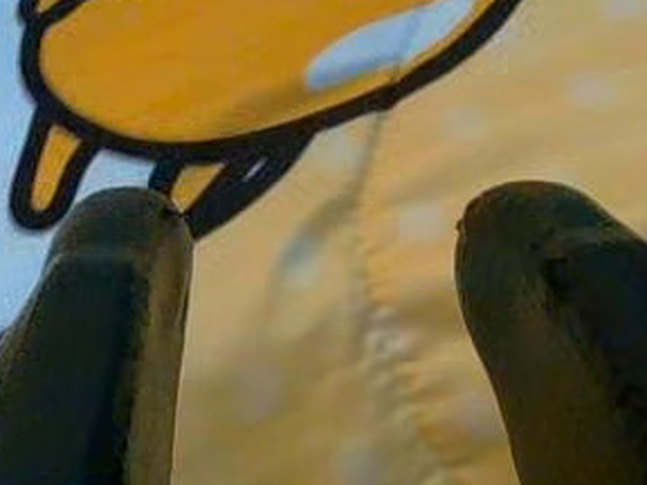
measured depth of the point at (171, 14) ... 22.9cm
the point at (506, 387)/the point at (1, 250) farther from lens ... the point at (1, 250)
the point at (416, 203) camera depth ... 20.1cm
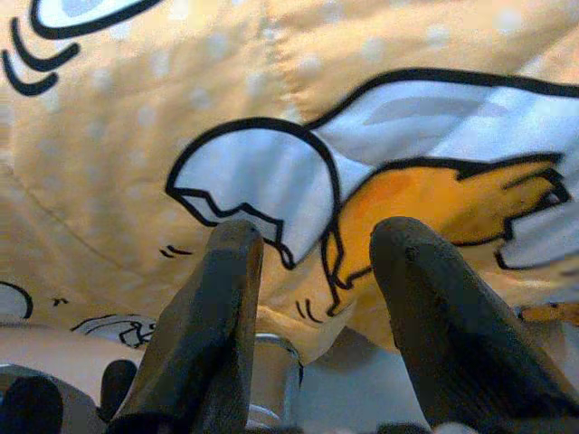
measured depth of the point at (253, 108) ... 19.3cm
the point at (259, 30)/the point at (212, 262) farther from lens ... the point at (259, 30)
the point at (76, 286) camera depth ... 34.4cm
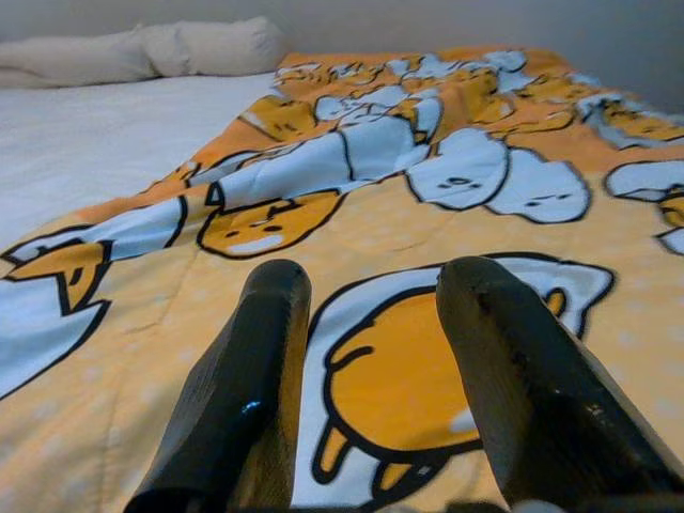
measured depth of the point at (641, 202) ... 37.4cm
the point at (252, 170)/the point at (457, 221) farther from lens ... the point at (252, 170)
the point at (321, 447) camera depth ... 22.6cm
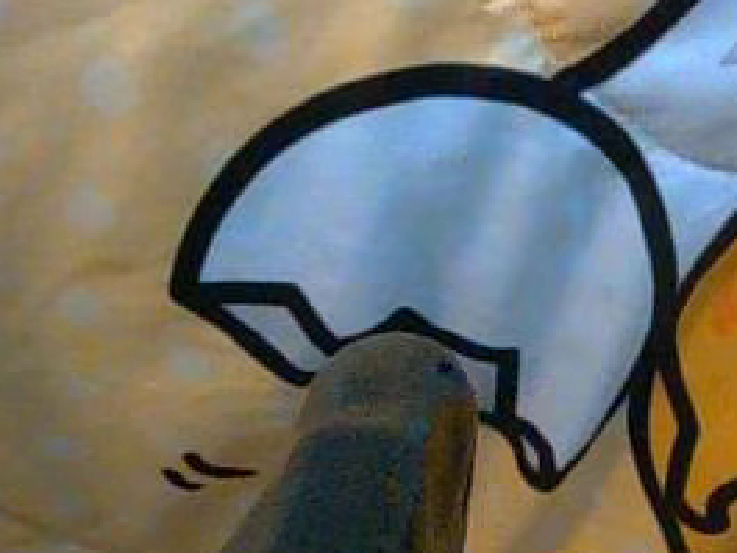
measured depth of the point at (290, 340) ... 26.2cm
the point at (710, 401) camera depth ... 25.8cm
